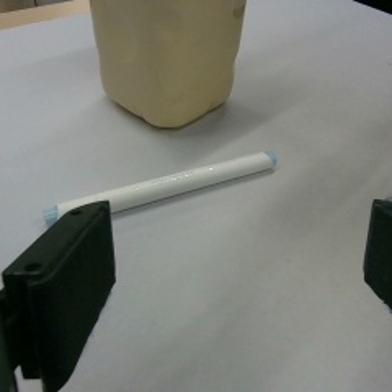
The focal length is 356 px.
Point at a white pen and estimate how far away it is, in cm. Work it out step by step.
Position in the image: (164, 187)
Edges: (45, 219), (276, 159)
Size in the image = √((276 − 45)² + (219 − 159)²) = 239 px
Real size ≈ 14.6 cm
Distance from the camera = focal length × real size ÷ size in the image = 356 × 14.6 ÷ 239 = 21.7 cm
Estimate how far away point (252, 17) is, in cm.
44.2
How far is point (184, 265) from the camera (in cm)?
18.7
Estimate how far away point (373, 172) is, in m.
0.256
